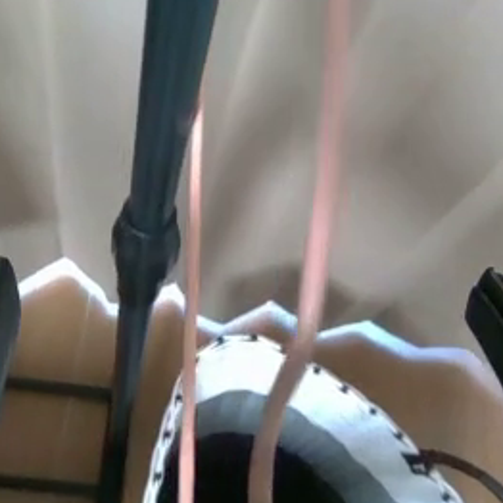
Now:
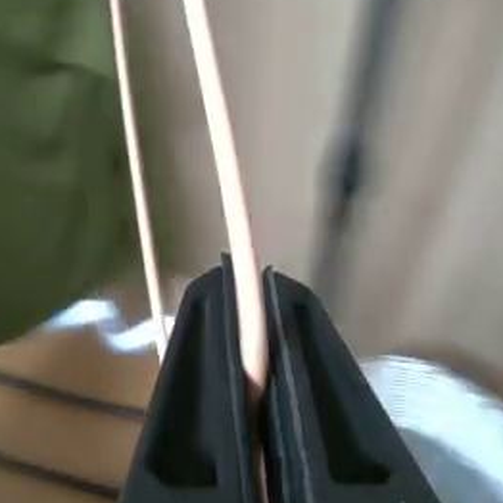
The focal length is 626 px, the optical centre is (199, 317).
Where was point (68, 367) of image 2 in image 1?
out of view
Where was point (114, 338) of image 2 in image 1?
out of view
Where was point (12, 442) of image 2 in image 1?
out of view
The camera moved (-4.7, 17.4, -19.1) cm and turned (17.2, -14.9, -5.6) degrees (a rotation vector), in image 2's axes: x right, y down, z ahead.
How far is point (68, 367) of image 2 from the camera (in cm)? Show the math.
Same point in image 1: out of view, so can't triangulate
Estimated depth ≈ 124.0 cm
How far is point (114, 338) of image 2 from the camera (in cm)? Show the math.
Same point in image 1: out of view, so can't triangulate
Estimated depth ≈ 127.0 cm
